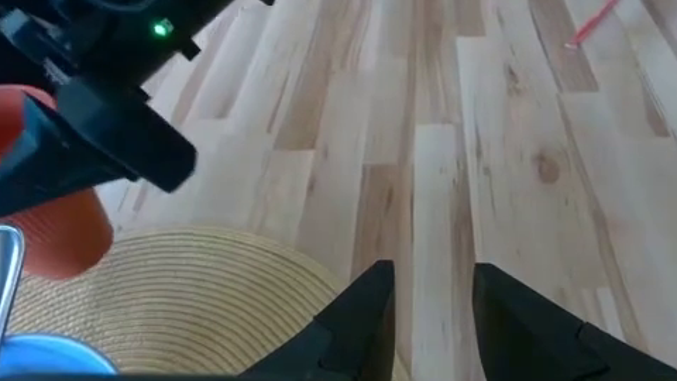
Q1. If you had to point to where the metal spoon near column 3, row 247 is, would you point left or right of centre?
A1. Left

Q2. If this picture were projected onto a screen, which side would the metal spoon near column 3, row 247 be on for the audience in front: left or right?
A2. Left

